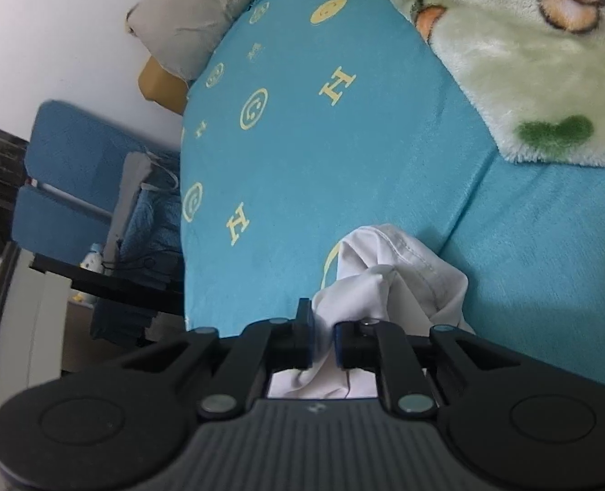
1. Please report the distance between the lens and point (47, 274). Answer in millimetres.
638 mm
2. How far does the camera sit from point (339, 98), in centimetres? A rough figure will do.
32 cm
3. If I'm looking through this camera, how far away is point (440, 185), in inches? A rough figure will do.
8 in
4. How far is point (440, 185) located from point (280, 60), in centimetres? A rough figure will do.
39 cm
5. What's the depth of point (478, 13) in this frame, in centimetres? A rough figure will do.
18 cm
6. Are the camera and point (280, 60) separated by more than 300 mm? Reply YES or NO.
YES
